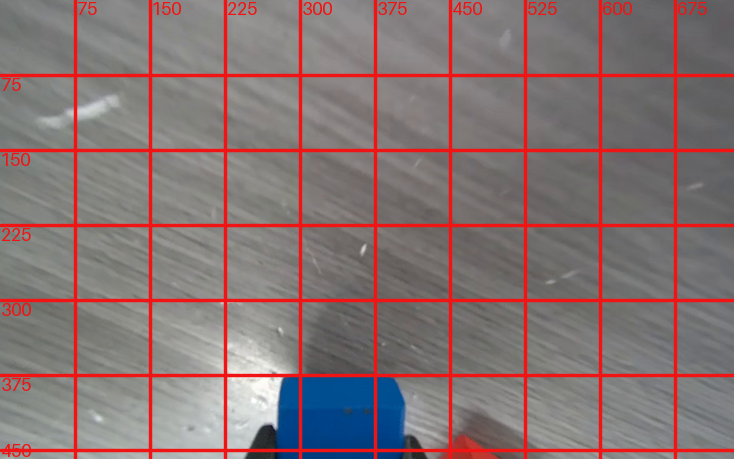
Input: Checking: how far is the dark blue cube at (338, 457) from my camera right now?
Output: ~7.7 centimeters
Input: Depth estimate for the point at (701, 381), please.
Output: ~11.4 centimeters
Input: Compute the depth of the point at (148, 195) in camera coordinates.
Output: ~10.2 centimeters
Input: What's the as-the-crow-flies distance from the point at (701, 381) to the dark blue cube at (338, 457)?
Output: ~11.5 centimeters
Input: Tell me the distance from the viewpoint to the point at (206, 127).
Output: ~9.9 centimeters
